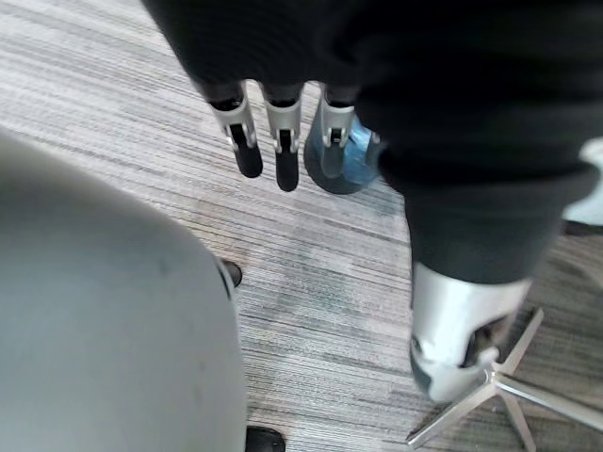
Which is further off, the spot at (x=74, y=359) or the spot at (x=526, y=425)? spot at (x=526, y=425)
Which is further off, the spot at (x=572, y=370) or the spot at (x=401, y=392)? spot at (x=572, y=370)
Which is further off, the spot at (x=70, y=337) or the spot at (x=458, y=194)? spot at (x=70, y=337)
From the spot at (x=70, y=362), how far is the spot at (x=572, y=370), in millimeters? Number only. 1026
